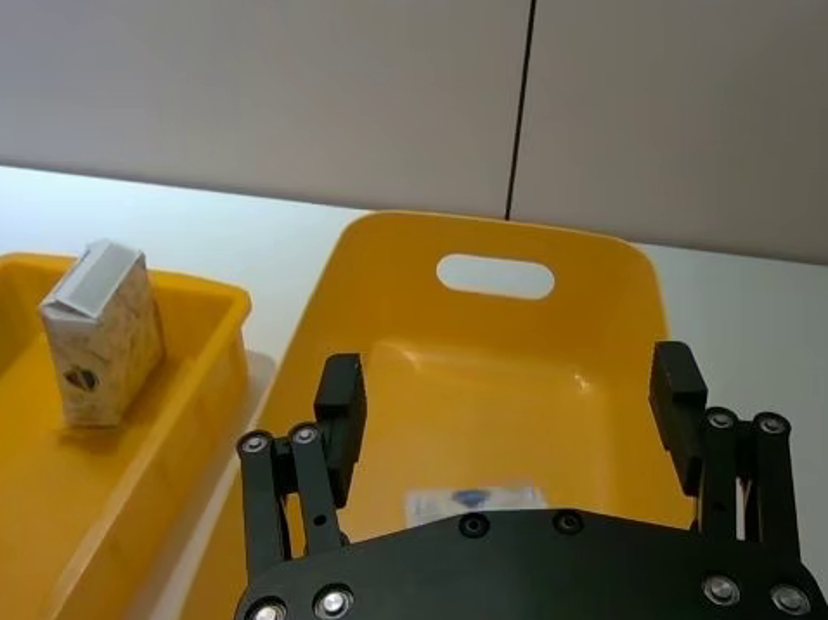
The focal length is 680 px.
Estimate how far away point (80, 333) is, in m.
0.37
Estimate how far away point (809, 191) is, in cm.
61.0
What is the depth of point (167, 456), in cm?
36.9
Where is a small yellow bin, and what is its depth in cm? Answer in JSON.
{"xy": [491, 390], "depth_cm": 49.3}
